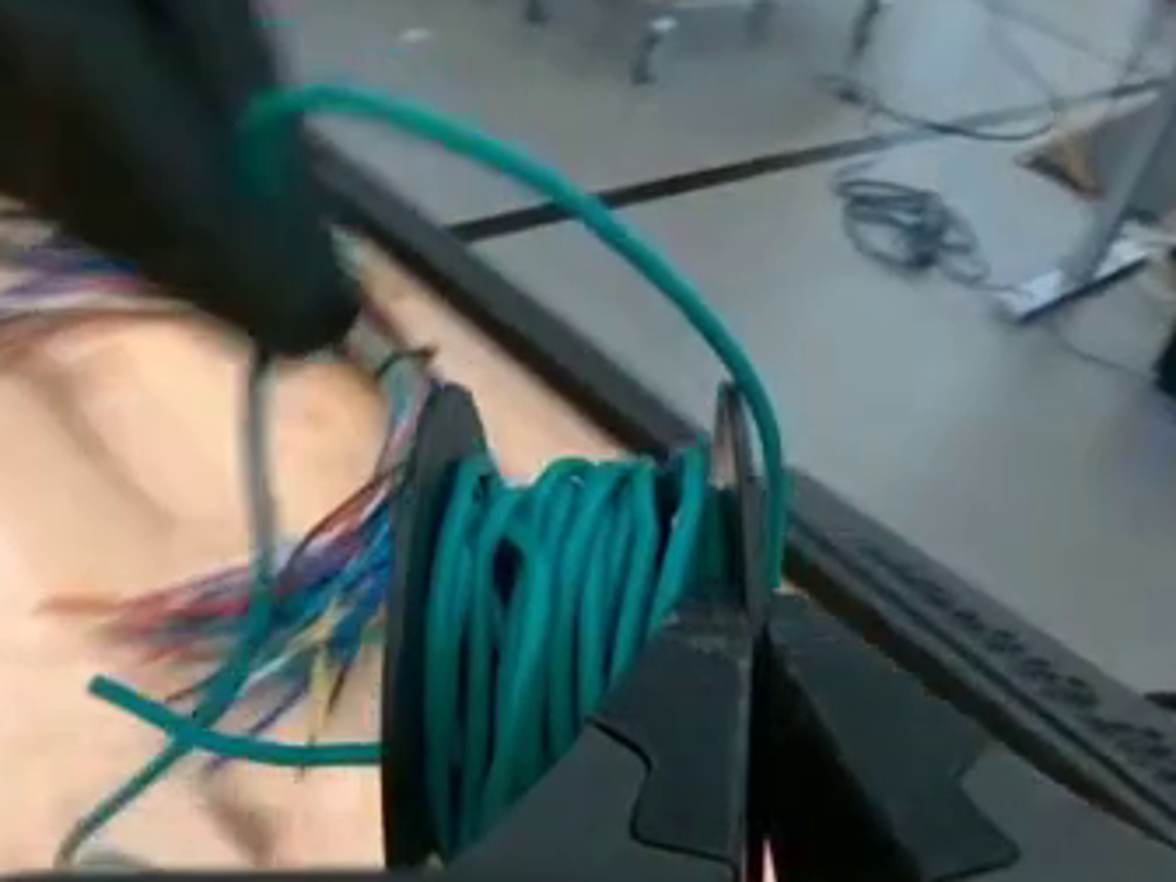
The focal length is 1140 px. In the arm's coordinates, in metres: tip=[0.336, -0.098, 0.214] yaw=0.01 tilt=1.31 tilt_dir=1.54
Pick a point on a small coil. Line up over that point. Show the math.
Small coil: at (554, 628)
Where the gripper would land: below the picture
Error right in the picture ≈ -0.019 m
Error up in the picture ≈ -0.001 m
Picture right, in the arm's axes = (cos(yaw), sin(yaw)) = (cos(0.01), sin(0.01)) = (1.000, 0.010)
Picture up, in the arm's axes = (-sin(yaw), cos(yaw)) = (-0.010, 1.000)
Move = error right × picture right + error up × picture up = -0.019 × (1.000, 0.010) + (-0.001) × (-0.010, 1.000) = (-0.019, -0.001) m
Goal = tip + move = (0.336, -0.098) + (-0.019, -0.001) = (0.317, -0.099) m
Distance to move = √((-0.019)² + (-0.001)²) = 0.019 m
Lined up already (within 0.02 m)? 0.019 < 0.02, so yes
